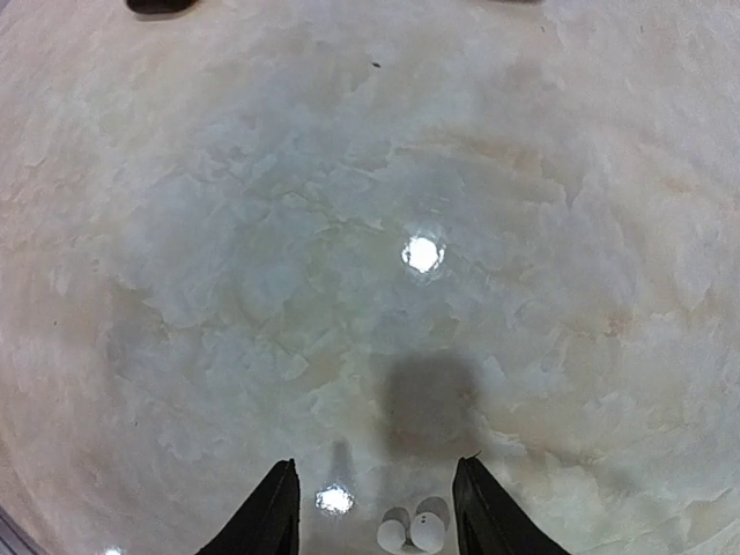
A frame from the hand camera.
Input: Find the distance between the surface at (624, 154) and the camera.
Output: 15.0 cm
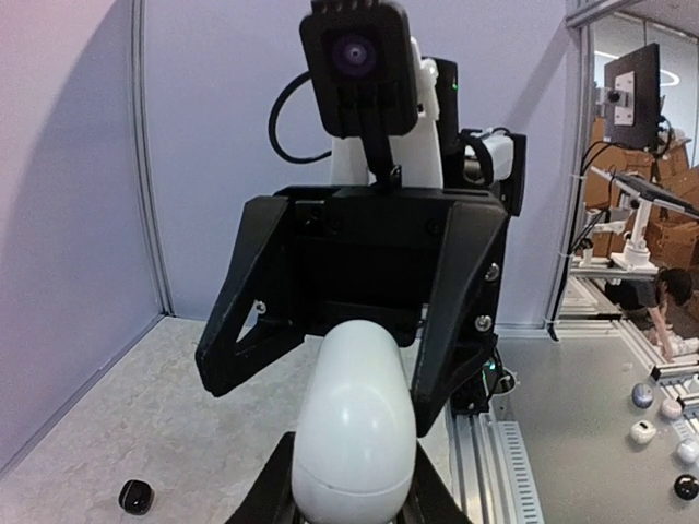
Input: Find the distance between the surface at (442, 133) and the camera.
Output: 20.4 cm
